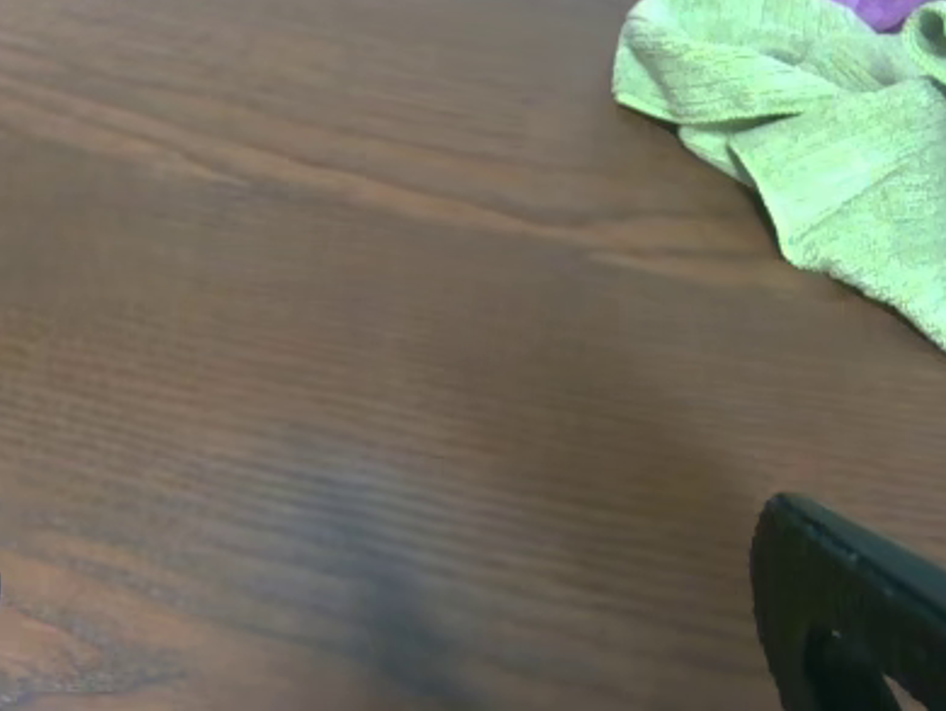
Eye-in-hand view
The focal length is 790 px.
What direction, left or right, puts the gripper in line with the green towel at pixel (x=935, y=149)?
right
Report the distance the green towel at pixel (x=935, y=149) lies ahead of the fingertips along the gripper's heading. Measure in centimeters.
23.9
